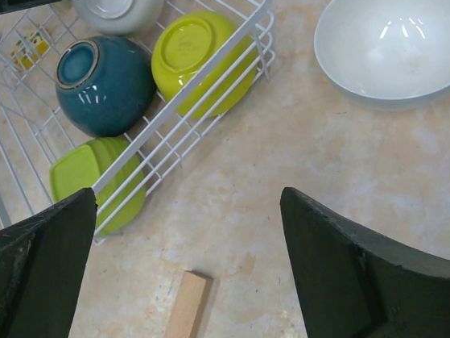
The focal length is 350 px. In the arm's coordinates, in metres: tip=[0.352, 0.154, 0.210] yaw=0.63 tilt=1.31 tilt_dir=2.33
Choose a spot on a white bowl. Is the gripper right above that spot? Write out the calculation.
White bowl: at (406, 27)
Where the gripper would land: (286, 249)
Error right in the picture ≈ 0.129 m
Error up in the picture ≈ 0.170 m
Picture right, in the arm's axes = (cos(yaw), sin(yaw)) = (cos(0.63), sin(0.63)) = (0.808, 0.589)
Picture up, in the arm's axes = (-sin(yaw), cos(yaw)) = (-0.589, 0.808)
Move = error right × picture right + error up × picture up = 0.129 × (0.808, 0.589) + 0.170 × (-0.589, 0.808) = (0.004, 0.213) m
New position = tip + move = (0.352, 0.154) + (0.004, 0.213) = (0.356, 0.367) m
Distance to move = √(0.004² + 0.213²) = 0.213 m
Lined up (within 0.02 m)? 0.213 ≥ 0.02, so no
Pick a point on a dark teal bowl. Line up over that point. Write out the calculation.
Dark teal bowl: at (105, 89)
Where the gripper would land: (286, 249)
Error right in the picture ≈ -0.150 m
Error up in the picture ≈ 0.155 m
Picture right, in the arm's axes = (cos(yaw), sin(yaw)) = (cos(0.63), sin(0.63)) = (0.808, 0.589)
Picture up, in the arm's axes = (-sin(yaw), cos(yaw)) = (-0.589, 0.808)
Move = error right × picture right + error up × picture up = -0.150 × (0.808, 0.589) + 0.155 × (-0.589, 0.808) = (-0.212, 0.037) m
New position = tip + move = (0.352, 0.154) + (-0.212, 0.037) = (0.140, 0.191) m
Distance to move = √((-0.212)² + 0.037²) = 0.215 m
Lined up to begin with (within 0.02 m)? 0.215 ≥ 0.02, so no
